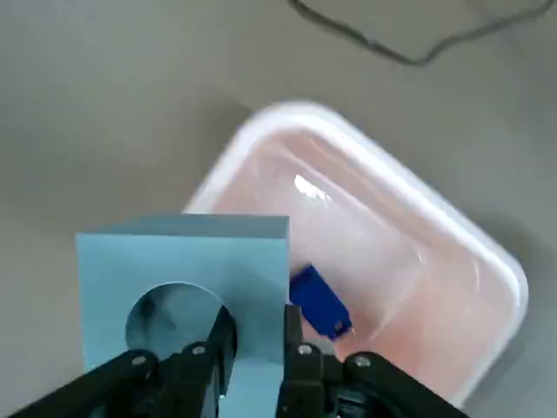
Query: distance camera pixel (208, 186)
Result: Roughly 10.1 inches
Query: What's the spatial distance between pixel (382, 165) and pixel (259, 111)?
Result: Roughly 6.9 inches
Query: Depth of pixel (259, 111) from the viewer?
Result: Roughly 15.3 inches
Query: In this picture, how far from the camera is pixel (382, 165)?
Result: Roughly 10.9 inches
